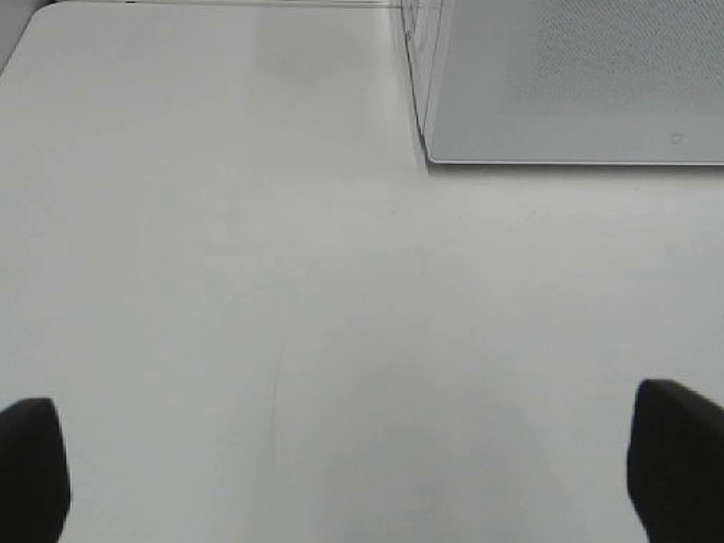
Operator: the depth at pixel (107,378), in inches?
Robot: 16.3 in
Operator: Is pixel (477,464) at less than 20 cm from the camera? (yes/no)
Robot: No
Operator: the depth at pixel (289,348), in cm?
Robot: 43.6 cm
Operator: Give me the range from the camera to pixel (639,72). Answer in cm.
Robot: 48.1 cm
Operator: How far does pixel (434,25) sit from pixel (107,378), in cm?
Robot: 30.1 cm
